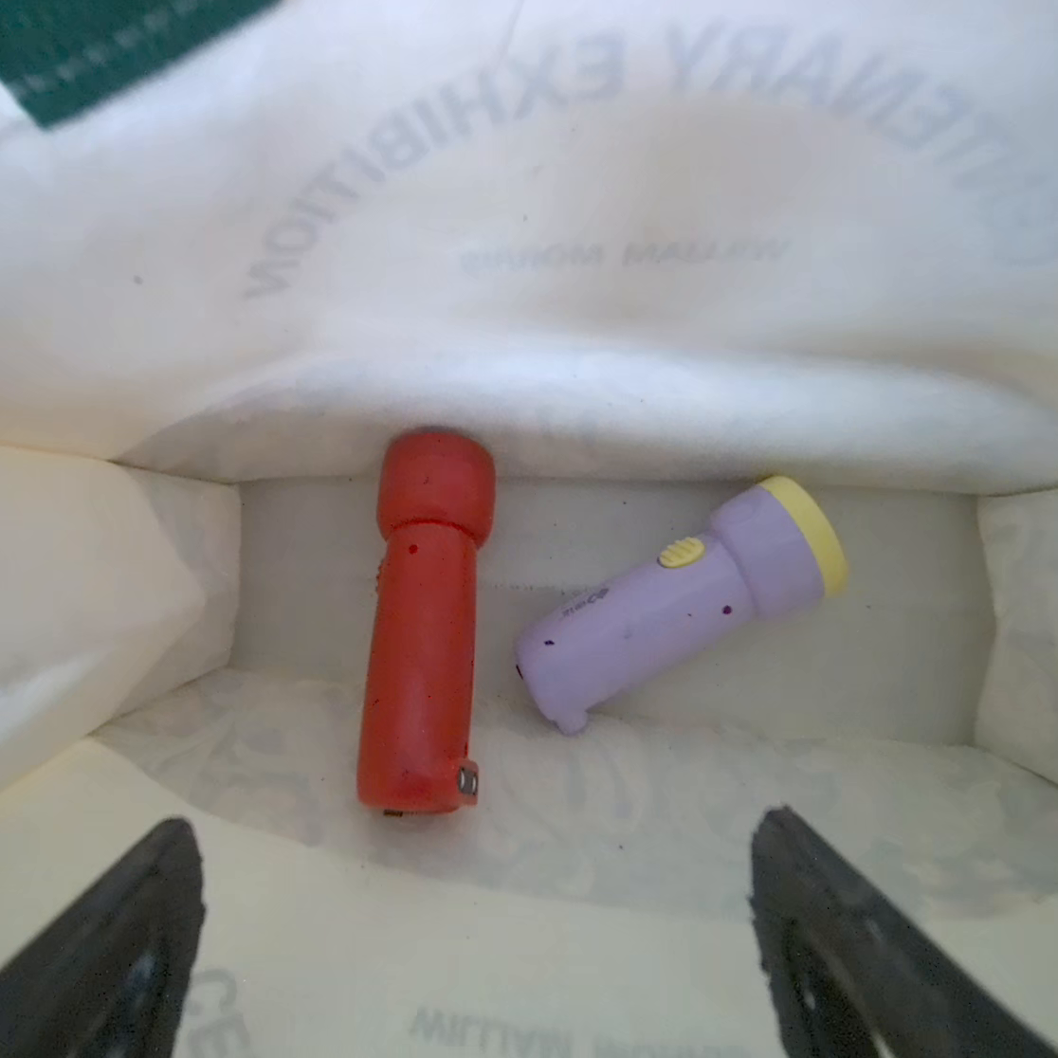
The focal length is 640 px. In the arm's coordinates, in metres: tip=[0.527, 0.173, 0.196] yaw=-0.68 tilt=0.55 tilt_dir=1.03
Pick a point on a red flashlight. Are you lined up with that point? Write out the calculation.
Red flashlight: at (425, 633)
Spot straight below the gripper: (512, 657)
Error right in the image ≈ -0.028 m
Error up in the image ≈ 0.015 m
Image right, in the arm's axes = (cos(yaw), sin(yaw)) = (cos(-0.68), sin(-0.68)) = (0.778, -0.629)
Image up, in the arm's axes = (-sin(yaw), cos(yaw)) = (0.629, 0.778)
Move = error right * image right + error up * image up = -0.028 * (0.778, -0.629) + 0.015 * (0.629, 0.778) = (-0.012, 0.029) m
Target = tip + move = (0.527, 0.173) + (-0.012, 0.029) = (0.515, 0.202) m
Length of the move = sqrt((-0.012)^2 + 0.029^2) = 0.031 m
Lined up (within 0.02 m)? 0.031 >= 0.02, so no
